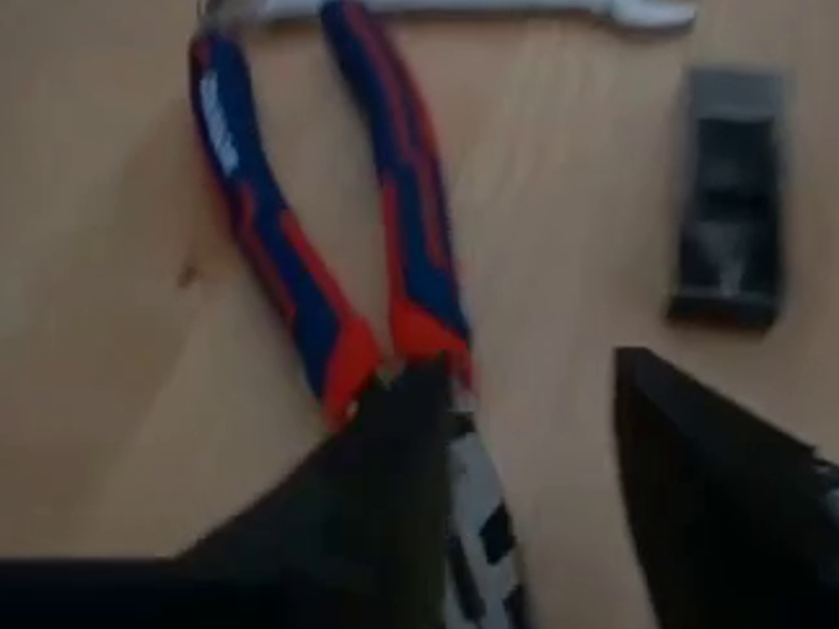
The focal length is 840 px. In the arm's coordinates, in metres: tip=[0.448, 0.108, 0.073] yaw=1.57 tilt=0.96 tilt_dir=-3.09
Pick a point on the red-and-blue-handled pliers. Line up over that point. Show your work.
Red-and-blue-handled pliers: at (482, 612)
Where the gripper would land: (531, 536)
Gap right in the image ≈ -0.009 m
Gap up in the image ≈ -0.016 m
Image right, in the arm's axes = (cos(yaw), sin(yaw)) = (cos(1.57), sin(1.57)) = (0.001, 1.000)
Image up, in the arm's axes = (-sin(yaw), cos(yaw)) = (-1.000, 0.001)
Move = gap right * image right + gap up * image up = -0.009 * (0.001, 1.000) + (-0.016) * (-1.000, 0.001) = (0.016, -0.009) m
Goal = tip + move = (0.448, 0.108) + (0.016, -0.009) = (0.464, 0.099) m
Distance to move = sqrt(0.016^2 + (-0.009)^2) = 0.018 m
Lined up to begin with (within 0.02 m)? 0.018 < 0.02, so yes
